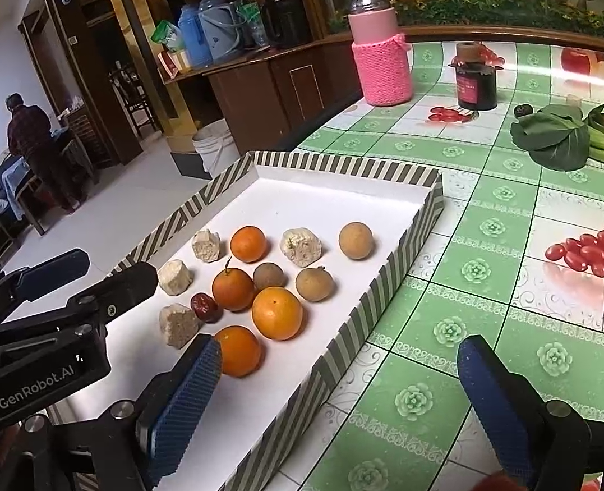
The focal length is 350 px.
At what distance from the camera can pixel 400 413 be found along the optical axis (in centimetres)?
16.4

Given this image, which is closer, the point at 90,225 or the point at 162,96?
the point at 162,96

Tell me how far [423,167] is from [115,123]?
3883 millimetres

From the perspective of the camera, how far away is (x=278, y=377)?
0.203 metres

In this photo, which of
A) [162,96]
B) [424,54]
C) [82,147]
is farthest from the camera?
[82,147]

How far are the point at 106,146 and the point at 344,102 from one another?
3721 millimetres

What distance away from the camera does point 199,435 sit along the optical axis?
7.31 inches

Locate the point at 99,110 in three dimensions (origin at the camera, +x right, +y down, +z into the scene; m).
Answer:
(-2.184, -1.402, 3.012)

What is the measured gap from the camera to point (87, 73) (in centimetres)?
276.5

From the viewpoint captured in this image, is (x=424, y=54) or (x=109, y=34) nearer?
(x=424, y=54)

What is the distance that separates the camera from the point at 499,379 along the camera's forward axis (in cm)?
8.0

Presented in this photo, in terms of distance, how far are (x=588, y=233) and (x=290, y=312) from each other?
0.771 ft

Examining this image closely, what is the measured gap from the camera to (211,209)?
14.22 inches

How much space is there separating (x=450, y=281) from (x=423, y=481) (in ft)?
0.437

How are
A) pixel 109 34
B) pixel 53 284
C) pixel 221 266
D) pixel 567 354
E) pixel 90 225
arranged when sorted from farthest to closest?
pixel 109 34
pixel 90 225
pixel 221 266
pixel 53 284
pixel 567 354

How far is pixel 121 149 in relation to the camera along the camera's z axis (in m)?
3.349

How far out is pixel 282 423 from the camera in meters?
0.149

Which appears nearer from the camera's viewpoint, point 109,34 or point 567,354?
point 567,354

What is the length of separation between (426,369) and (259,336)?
0.112 metres

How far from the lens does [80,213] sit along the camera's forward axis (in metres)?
2.808

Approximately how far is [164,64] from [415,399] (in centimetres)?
211.4

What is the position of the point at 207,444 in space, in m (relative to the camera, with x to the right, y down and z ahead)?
(-0.060, 0.119, 0.179)

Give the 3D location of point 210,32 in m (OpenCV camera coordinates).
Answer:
(-0.446, -0.973, 1.340)
